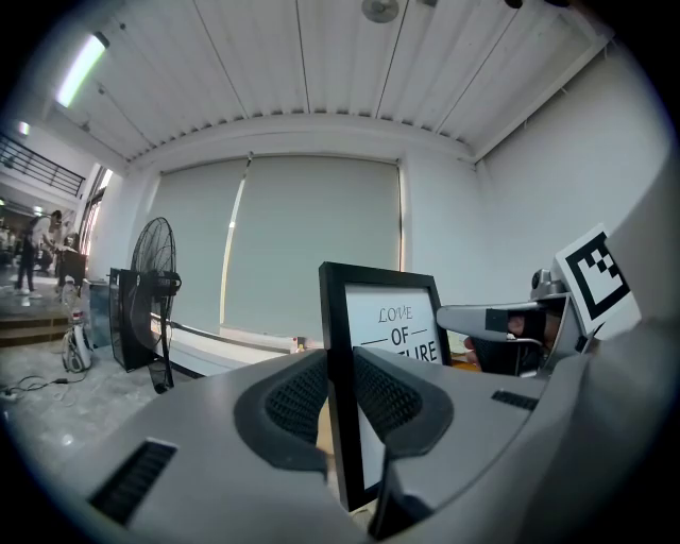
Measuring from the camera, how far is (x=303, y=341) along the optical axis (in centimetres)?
167.4

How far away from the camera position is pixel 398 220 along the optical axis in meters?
1.854

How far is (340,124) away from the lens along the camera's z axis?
5.183 feet

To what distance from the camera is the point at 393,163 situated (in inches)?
75.50

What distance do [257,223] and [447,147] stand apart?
107.88 inches

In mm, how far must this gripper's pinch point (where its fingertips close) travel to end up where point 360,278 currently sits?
51

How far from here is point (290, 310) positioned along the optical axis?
1.692 metres

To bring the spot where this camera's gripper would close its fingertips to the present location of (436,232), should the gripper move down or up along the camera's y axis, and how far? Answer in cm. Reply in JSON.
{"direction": "up", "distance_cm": 47.8}

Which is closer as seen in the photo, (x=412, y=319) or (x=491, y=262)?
(x=412, y=319)

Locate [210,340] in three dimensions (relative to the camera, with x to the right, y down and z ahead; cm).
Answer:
(-160.4, 87.0, 157.2)

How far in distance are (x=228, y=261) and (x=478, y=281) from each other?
3014mm

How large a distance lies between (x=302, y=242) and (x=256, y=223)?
627 mm

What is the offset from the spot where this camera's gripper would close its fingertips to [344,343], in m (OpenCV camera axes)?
(-0.005, 0.000, 0.001)

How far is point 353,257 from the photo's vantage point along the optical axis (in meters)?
1.781

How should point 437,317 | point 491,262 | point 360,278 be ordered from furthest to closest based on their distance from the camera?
point 491,262 → point 437,317 → point 360,278

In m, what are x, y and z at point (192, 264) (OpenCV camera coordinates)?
(-1.943, -0.081, 1.671)

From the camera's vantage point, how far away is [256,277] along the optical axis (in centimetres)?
170.3

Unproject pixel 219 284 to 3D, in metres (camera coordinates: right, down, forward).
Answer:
(-1.469, 0.170, 1.671)

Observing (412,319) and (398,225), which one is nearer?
(412,319)

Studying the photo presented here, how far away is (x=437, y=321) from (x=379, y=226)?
1805mm

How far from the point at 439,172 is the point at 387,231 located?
3.583 ft

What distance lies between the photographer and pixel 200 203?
5.732 ft

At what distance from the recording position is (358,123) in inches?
62.95

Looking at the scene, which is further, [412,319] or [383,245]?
[383,245]

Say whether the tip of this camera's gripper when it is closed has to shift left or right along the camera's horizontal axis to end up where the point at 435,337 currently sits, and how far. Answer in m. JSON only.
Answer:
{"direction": "right", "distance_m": 0.094}

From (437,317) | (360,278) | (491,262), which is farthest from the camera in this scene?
(491,262)

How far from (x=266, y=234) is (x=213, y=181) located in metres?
1.307
